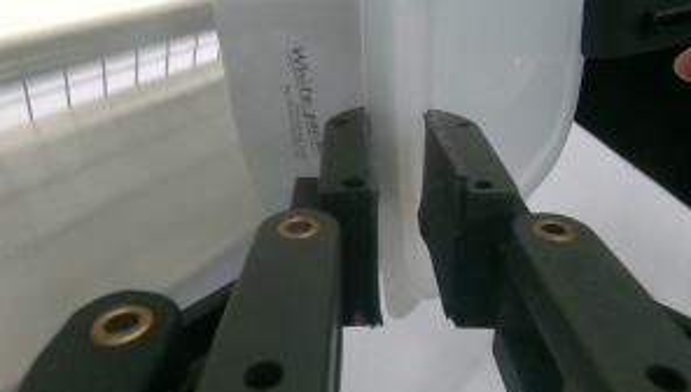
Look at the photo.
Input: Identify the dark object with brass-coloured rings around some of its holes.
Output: It is the gripper, with its two jaws and linkage arms.
Input: Order the point at (x=143, y=218) and the point at (x=337, y=285) by distance to the camera: which is closest?
Output: The point at (x=337, y=285).
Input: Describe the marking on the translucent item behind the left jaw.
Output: It has dark printed lettering that starts with the word "White", with smaller print beside it.
Input: The point at (x=162, y=232) nearer to the lens than the point at (x=505, y=255)? Reply YES or NO.
Output: NO.
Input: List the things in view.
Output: In view are a black gripper, a translucent plastic container with printed lettering, a pale surface, a dark object at the upper right and what looks like a bit of a fingertip at the right edge.
Input: I want to know how far the container at (x=393, y=36) is from the camera. Give it in cm.
Output: Around 11.4 centimeters.
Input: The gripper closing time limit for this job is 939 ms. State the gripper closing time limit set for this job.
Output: The gripper closing time limit is 939 ms.
